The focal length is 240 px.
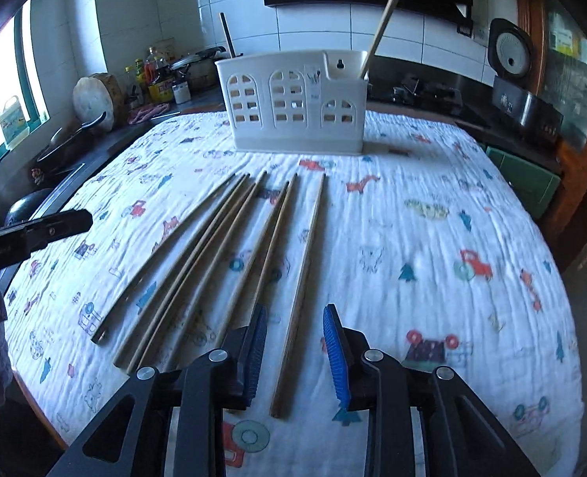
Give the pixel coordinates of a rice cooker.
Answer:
(509, 62)

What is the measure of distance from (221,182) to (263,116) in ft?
0.348

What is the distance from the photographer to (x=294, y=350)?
0.460 feet

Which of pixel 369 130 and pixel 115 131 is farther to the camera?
pixel 115 131

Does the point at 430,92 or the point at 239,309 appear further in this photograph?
the point at 430,92

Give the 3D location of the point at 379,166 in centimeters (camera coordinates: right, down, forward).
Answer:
(11.0, -9.2, 28.7)

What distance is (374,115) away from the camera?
0.434 meters

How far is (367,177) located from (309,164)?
74 mm

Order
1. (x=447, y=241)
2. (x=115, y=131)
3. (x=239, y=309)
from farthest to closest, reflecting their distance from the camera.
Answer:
(x=115, y=131)
(x=447, y=241)
(x=239, y=309)

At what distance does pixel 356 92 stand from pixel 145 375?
1.032 feet

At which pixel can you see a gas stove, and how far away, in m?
(419, 93), 0.656 m

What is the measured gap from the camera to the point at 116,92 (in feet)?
1.965

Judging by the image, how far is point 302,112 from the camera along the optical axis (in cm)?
27.6

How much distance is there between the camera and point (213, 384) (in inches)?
2.47

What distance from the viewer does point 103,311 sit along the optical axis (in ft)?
0.537

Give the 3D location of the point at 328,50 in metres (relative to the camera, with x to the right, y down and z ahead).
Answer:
(0.047, -0.256, 0.253)

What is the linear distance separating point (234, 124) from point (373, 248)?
0.257 meters

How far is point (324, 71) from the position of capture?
0.756 ft

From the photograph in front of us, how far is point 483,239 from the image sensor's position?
190mm
